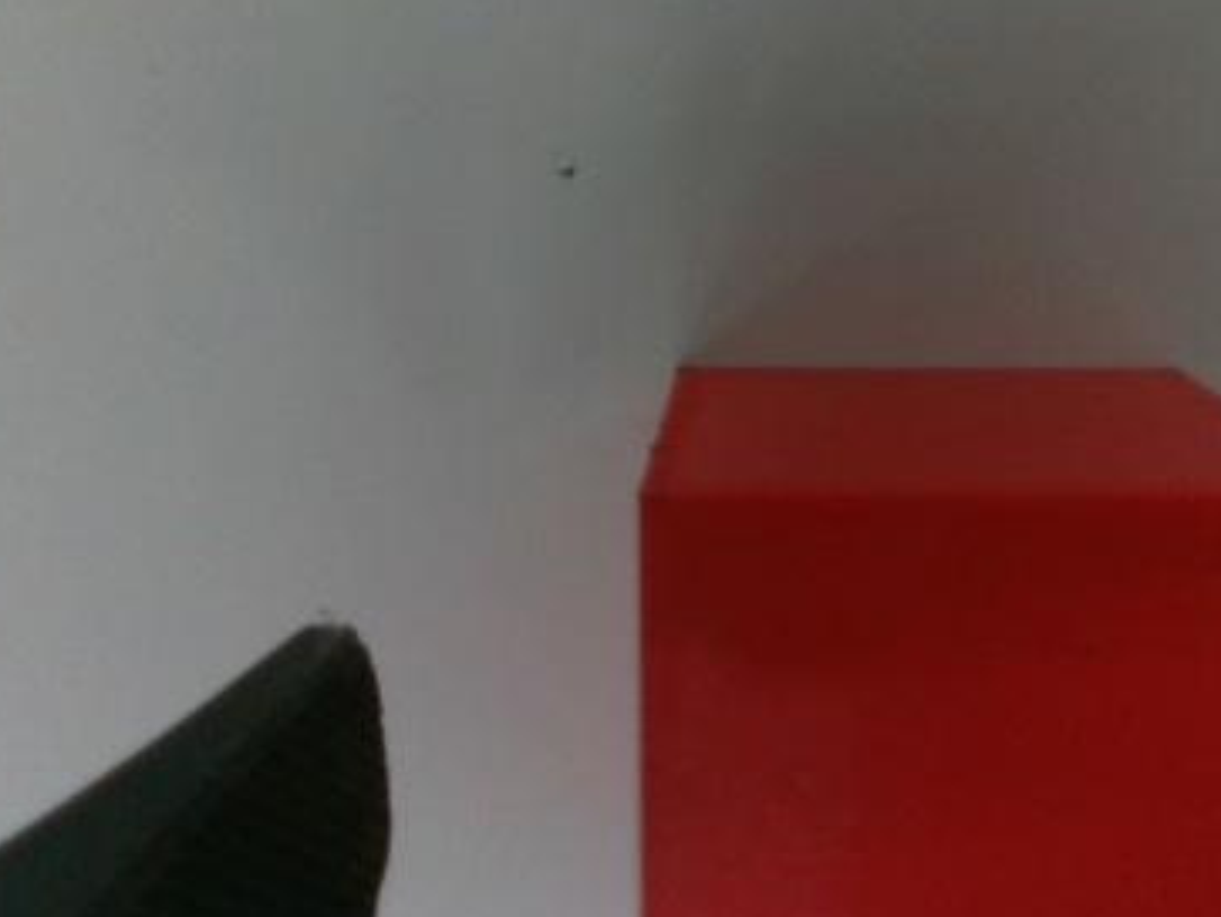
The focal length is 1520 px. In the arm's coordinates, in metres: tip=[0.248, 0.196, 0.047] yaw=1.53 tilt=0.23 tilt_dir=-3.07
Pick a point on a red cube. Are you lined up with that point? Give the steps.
Red cube: pixel (996, 659)
Going straight down, the gripper lands at: (847, 757)
Offset right in the picture ≈ 0.010 m
Offset up in the picture ≈ 0.010 m
Picture right, in the arm's axes = (cos(yaw), sin(yaw)) = (cos(1.53), sin(1.53)) = (0.041, 0.999)
Picture up, in the arm's axes = (-sin(yaw), cos(yaw)) = (-0.999, 0.041)
Move = offset right * picture right + offset up * picture up = 0.010 * (0.041, 0.999) + 0.010 * (-0.999, 0.041) = (-0.010, 0.010) m
Goal = tip + move = (0.248, 0.196) + (-0.010, 0.010) = (0.238, 0.206) m
Length of the move = sqrt((-0.010)^2 + 0.010^2) = 0.014 m
Lined up (within 0.02 m)? 0.014 < 0.02, so yes
